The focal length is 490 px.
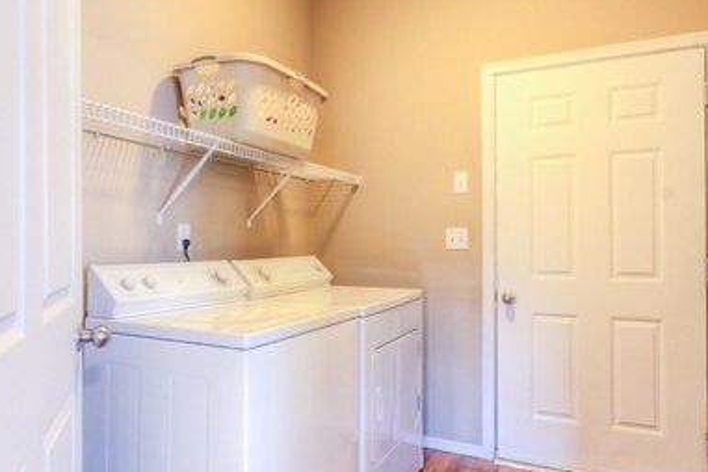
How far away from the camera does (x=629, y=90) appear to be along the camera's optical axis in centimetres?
231

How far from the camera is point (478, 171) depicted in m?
2.57

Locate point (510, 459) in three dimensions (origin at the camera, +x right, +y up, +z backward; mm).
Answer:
(781, -1132, -2500)

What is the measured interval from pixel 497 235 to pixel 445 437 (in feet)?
3.67

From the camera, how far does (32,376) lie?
2.16 feet

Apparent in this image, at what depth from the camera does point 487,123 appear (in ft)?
8.33

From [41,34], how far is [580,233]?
2.31 meters

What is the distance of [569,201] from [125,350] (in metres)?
2.05

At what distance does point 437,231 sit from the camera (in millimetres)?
2655

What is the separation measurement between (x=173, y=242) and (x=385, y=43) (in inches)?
66.0

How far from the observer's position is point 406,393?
2.21 metres

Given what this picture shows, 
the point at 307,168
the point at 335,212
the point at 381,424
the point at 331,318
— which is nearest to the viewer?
the point at 331,318

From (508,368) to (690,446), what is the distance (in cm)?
80

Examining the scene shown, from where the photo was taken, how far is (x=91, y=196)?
1.59 metres

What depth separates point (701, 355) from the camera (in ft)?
7.23

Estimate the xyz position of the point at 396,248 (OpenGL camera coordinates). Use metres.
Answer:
(0.23, -0.07, -2.75)

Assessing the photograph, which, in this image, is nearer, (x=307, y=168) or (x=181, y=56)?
(x=181, y=56)

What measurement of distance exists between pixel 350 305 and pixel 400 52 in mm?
1611

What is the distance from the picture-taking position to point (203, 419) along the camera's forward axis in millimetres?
1237

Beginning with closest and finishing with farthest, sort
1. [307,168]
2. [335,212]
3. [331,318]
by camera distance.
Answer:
[331,318] → [307,168] → [335,212]

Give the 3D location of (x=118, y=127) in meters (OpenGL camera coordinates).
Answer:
(-0.84, 0.39, -1.68)

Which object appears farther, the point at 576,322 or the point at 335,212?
the point at 335,212

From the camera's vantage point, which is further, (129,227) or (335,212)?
(335,212)
